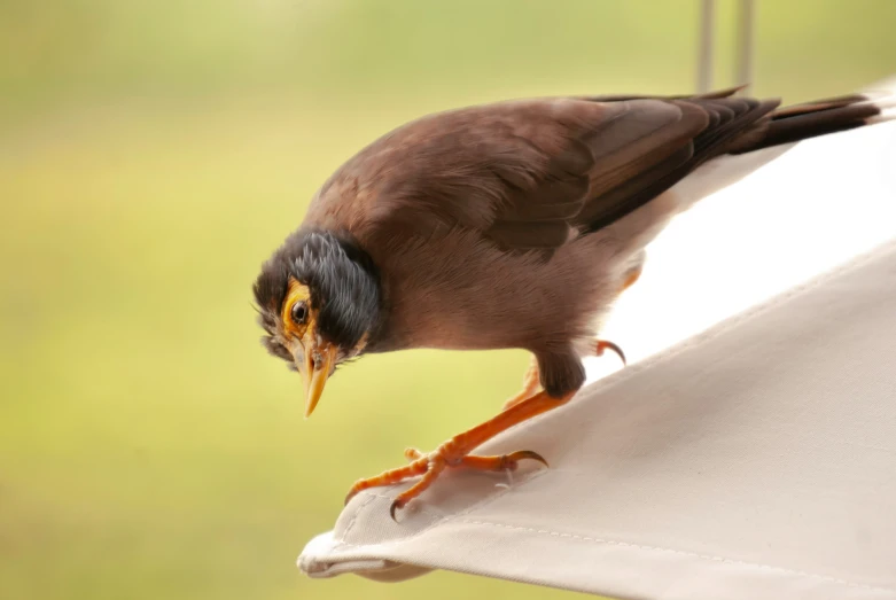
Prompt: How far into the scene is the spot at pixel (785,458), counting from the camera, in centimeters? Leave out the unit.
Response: 40.8

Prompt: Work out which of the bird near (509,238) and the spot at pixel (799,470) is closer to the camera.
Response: spot at pixel (799,470)

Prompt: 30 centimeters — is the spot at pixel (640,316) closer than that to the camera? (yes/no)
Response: No

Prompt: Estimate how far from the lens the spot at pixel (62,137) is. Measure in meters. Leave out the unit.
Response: 0.566

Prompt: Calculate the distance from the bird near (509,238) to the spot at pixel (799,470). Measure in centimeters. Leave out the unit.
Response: 11.7

